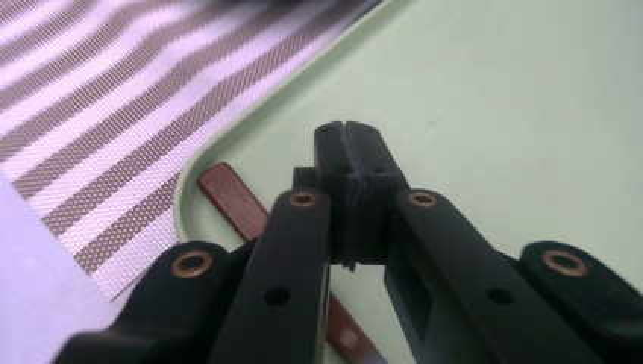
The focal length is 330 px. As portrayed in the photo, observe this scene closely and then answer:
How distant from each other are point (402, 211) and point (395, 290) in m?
0.022

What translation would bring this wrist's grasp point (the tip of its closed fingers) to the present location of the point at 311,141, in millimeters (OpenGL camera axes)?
(-10, 15, -52)

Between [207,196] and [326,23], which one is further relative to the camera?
[326,23]

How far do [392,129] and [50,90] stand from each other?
17.0 cm

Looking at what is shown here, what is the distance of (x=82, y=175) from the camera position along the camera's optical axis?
14.9cm

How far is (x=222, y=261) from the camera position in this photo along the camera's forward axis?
0.212 feet

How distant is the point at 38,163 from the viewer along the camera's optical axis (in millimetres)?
149

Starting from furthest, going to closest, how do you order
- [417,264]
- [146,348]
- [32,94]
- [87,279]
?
[32,94] → [87,279] → [417,264] → [146,348]

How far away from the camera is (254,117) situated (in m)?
0.155

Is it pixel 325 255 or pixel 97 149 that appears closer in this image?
pixel 325 255

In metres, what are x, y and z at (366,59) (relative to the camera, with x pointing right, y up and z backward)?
(0.024, 0.066, -0.176)

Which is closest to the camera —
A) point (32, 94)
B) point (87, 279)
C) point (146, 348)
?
point (146, 348)

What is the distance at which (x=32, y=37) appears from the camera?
16.9 cm

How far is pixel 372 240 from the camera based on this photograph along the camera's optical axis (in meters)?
0.091

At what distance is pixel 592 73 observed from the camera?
0.613ft

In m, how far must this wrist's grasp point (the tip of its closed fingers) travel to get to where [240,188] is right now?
0.052

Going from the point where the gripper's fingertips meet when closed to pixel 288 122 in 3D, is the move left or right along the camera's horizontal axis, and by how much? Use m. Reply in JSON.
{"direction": "left", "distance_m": 0.021}

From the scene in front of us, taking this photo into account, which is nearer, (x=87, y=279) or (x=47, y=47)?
(x=87, y=279)

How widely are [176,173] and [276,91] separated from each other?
61 mm

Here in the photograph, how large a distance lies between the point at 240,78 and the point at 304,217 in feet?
0.394

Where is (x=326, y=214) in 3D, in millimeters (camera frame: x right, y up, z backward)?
(1, -7, -75)

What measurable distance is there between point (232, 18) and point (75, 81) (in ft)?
0.282

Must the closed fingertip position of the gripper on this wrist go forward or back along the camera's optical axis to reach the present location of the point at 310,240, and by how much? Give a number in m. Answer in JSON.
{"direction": "back", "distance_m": 0.041}

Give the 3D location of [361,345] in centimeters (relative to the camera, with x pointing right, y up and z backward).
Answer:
(1.5, -6.2, -12.6)

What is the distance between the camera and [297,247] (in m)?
0.065

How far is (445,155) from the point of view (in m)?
0.163

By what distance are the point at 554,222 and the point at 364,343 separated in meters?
0.109
